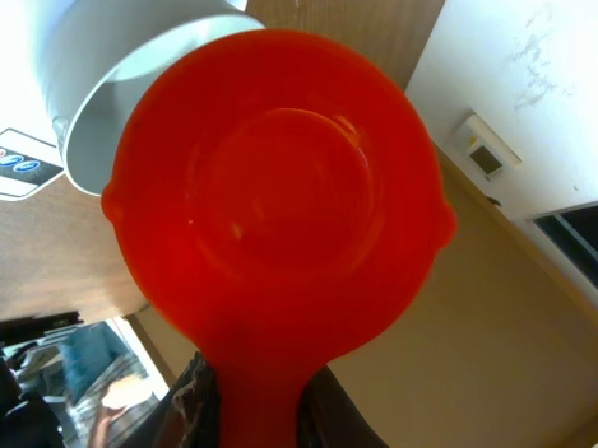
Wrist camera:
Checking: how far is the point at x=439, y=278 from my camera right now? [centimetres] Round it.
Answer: Approx. 94 cm
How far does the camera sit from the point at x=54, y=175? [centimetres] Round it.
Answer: Approx. 27 cm
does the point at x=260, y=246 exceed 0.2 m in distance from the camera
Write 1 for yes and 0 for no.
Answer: 0
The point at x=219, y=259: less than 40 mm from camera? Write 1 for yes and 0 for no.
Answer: 0
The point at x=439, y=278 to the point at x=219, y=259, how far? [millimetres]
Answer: Approx. 924 mm
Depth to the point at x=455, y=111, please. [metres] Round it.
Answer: Approx. 0.79 m
